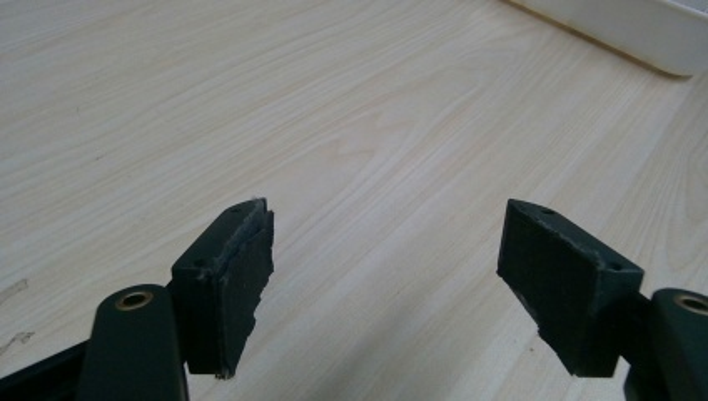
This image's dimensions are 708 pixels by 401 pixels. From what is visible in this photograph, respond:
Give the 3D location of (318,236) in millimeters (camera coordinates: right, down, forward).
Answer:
(-18, 19, 191)

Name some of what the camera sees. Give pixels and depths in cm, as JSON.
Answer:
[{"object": "tub", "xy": [635, 29], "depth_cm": 29.2}]

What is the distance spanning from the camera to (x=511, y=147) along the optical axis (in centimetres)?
23.9

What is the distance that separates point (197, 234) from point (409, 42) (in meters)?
0.236

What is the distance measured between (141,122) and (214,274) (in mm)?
212

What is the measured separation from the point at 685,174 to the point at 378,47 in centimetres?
23.5

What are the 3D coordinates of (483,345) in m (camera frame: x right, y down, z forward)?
(0.059, 0.065, 0.162)

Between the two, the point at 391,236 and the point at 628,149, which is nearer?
the point at 391,236

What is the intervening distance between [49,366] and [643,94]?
37.6cm

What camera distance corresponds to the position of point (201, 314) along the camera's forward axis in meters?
0.067

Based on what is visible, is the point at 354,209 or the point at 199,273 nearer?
the point at 199,273

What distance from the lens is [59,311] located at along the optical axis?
0.529 feet

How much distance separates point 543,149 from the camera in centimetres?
24.0

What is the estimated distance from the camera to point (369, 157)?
22.7 cm

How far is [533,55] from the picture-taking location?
0.309 meters

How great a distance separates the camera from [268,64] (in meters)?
0.280

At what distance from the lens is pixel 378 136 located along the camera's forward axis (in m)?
0.239

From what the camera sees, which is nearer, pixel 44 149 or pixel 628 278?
pixel 628 278
